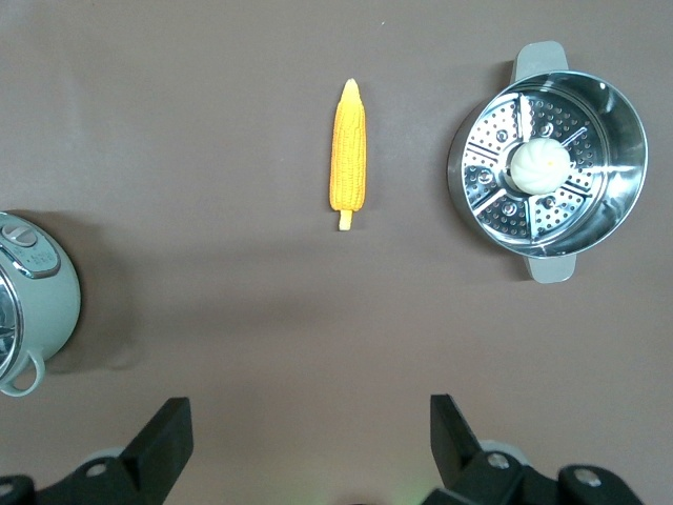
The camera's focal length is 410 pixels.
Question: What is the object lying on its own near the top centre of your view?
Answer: It is a yellow ear of corn.

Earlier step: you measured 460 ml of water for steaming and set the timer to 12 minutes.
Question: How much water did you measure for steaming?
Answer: I measured 460 ml of water.

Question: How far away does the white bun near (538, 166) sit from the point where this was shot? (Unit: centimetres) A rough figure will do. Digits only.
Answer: 55

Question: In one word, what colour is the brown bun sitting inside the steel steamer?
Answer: White

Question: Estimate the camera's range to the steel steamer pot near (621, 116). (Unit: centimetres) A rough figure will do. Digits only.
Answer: 53

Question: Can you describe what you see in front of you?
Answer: A plain grey-brown surface holds a yellow ear of corn, with a steel steamer pot containing a round white bun at the upper right. A pale blue-green appliance with a dial and a loop handle is partly in view on the left. Two dark gripper fingers show along the bottom edge.

